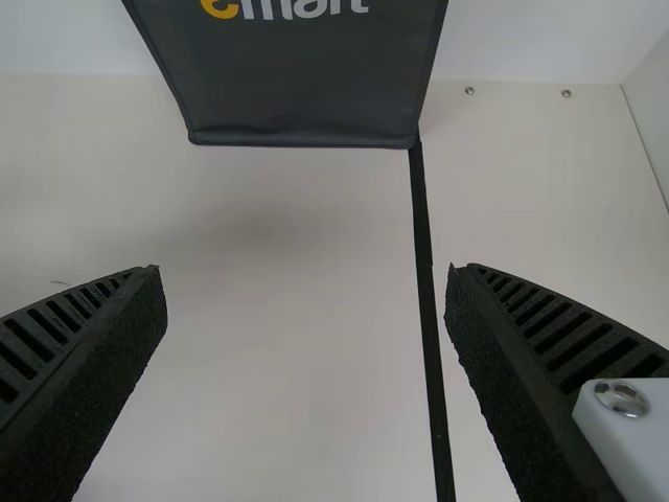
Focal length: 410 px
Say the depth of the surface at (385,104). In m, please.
Depth: 0.48 m.
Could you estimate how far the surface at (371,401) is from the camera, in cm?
Estimated at 41 cm.
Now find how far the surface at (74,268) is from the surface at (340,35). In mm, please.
Around 384 mm.
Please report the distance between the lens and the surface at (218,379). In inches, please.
16 in or so.
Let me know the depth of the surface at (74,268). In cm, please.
The depth is 46 cm.
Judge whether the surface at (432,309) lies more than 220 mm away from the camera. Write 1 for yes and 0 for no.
1
